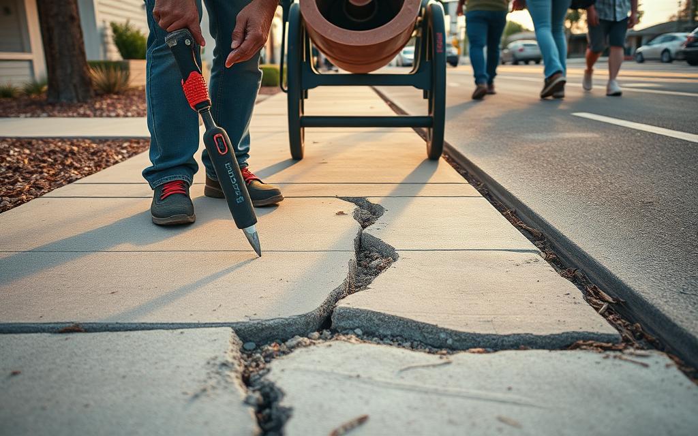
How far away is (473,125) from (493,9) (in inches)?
109

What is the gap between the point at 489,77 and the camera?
759 cm

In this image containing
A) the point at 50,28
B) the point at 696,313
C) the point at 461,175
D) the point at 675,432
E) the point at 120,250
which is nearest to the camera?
the point at 675,432

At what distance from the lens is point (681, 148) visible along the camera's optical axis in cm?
317

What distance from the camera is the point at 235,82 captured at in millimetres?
2385

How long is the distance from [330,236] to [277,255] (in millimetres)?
249

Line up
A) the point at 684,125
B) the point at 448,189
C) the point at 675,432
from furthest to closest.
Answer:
1. the point at 684,125
2. the point at 448,189
3. the point at 675,432

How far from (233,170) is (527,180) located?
5.09 feet

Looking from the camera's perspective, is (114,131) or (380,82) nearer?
(380,82)

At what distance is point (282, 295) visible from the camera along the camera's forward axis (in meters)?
1.40

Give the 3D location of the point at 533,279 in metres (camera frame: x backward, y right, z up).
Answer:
(-1.48, 0.51, -0.17)

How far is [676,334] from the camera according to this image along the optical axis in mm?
1161

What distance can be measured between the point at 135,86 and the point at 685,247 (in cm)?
1074

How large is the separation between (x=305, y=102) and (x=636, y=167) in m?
5.17

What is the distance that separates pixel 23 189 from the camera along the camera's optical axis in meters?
2.73

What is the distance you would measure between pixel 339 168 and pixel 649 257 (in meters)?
1.75

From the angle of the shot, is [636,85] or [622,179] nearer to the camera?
[622,179]

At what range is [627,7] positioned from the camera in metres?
6.30

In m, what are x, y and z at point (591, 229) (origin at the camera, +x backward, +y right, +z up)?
(-1.86, 0.85, -0.04)

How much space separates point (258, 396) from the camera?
1.01 metres

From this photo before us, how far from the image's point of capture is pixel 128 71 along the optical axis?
1025 centimetres

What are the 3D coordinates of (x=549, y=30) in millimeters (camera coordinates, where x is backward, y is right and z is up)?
(-5961, 2250, 2098)

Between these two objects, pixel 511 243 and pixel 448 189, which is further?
pixel 448 189
